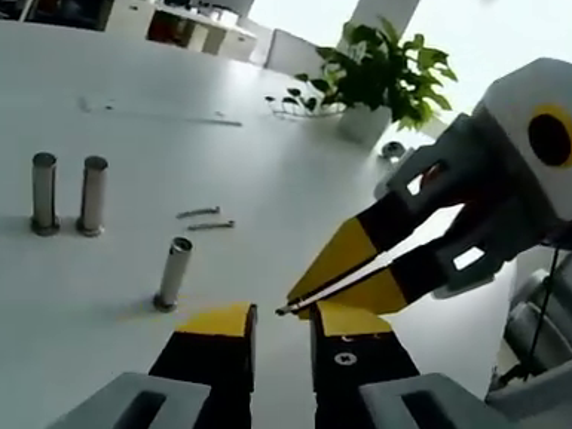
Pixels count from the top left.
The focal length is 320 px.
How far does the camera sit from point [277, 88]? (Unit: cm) 99.7 cm.
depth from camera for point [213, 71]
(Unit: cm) 83.0 cm.
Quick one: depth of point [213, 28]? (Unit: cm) 295.6 cm.
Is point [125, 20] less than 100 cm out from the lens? No.
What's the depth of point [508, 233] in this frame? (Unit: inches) 5.1 in.
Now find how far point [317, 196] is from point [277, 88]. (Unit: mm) 667 mm.
